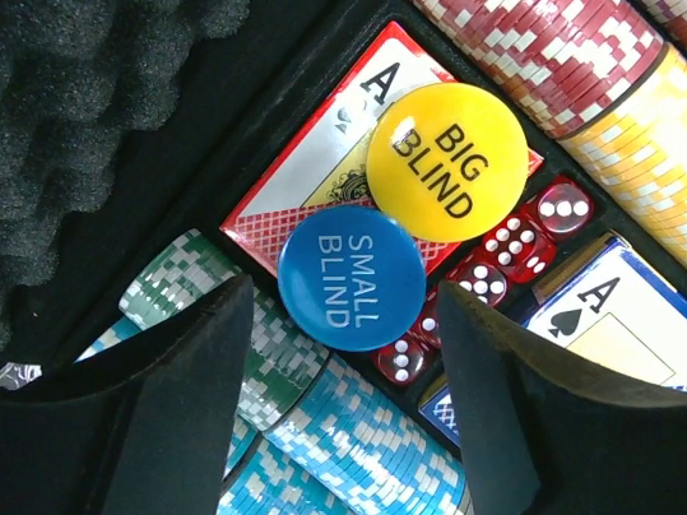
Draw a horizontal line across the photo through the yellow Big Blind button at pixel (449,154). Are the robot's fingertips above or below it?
below
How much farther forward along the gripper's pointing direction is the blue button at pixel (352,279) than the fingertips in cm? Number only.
1.0
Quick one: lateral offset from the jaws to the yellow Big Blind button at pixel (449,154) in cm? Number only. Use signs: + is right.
3.3
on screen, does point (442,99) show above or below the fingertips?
above
